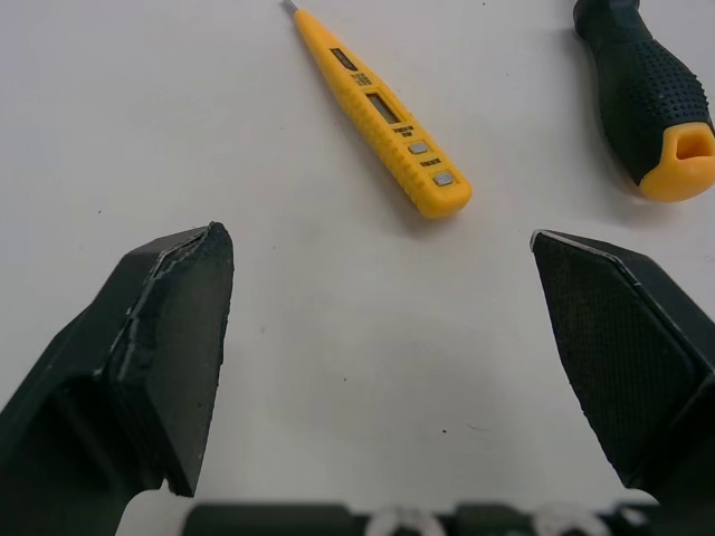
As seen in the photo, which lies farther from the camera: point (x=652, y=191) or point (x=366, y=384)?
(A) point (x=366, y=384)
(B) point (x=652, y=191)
B

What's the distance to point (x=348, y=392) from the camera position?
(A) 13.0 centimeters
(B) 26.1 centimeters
A

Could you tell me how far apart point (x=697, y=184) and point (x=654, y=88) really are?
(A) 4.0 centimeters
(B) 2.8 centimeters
A

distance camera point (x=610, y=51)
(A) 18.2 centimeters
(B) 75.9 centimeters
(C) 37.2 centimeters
A

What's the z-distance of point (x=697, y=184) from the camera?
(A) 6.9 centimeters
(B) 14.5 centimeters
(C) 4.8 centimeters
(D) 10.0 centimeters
B

